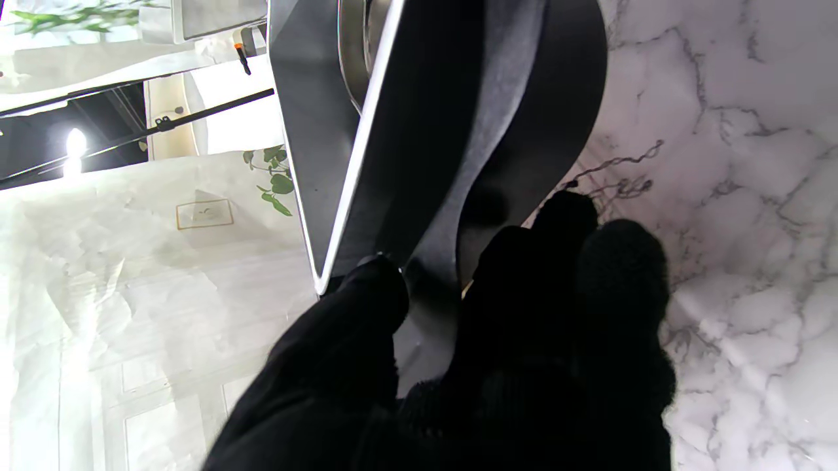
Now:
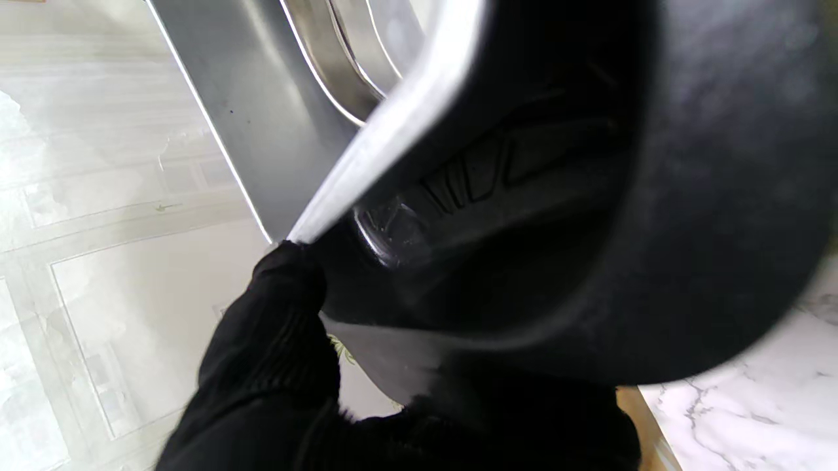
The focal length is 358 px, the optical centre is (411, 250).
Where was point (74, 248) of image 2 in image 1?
[236, 374]
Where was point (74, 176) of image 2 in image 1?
[240, 327]
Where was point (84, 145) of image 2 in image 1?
[247, 308]
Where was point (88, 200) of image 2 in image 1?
[246, 342]
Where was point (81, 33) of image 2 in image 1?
[250, 239]
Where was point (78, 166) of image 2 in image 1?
[243, 321]
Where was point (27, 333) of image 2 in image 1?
[206, 430]
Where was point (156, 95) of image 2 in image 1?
[287, 271]
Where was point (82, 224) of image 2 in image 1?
[242, 358]
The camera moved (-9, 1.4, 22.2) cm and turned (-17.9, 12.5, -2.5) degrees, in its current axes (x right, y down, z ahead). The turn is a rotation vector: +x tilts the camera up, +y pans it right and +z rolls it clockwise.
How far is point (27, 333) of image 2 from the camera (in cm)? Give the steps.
Match in image 1: (206, 430)
Lens distortion: too large to triangulate
Depth by eye ≈ 39.0 cm
